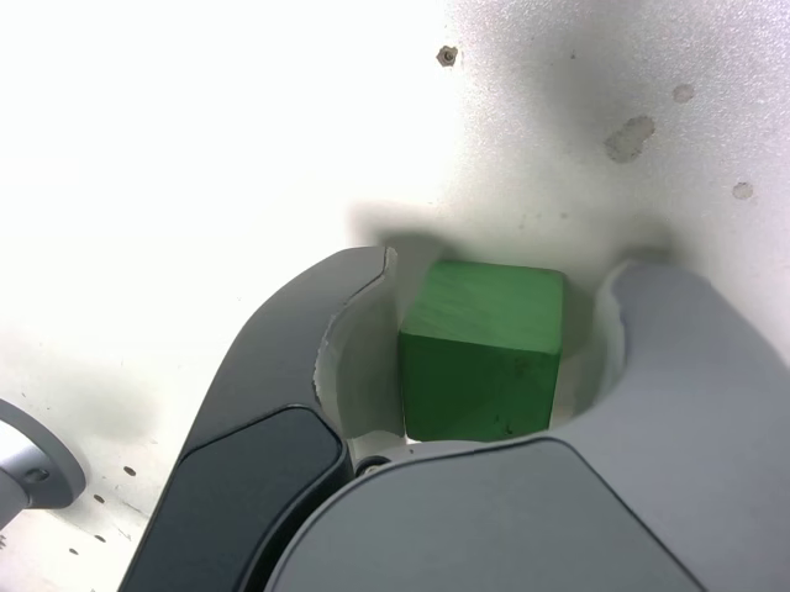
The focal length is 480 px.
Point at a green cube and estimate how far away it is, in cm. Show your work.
Location: (482, 332)
Opposite edges: (399, 350), (560, 353)
Size in the image = sqrt((560 - 399)**2 + (353 - 350)**2) = 161 px
True size ~ 3.8 cm
Depth = focal length * true size / size in the image = 480 * 3.8 / 161 = 11.3 cm
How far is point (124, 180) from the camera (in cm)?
17.7
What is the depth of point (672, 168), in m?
0.120
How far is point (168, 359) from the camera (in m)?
0.227
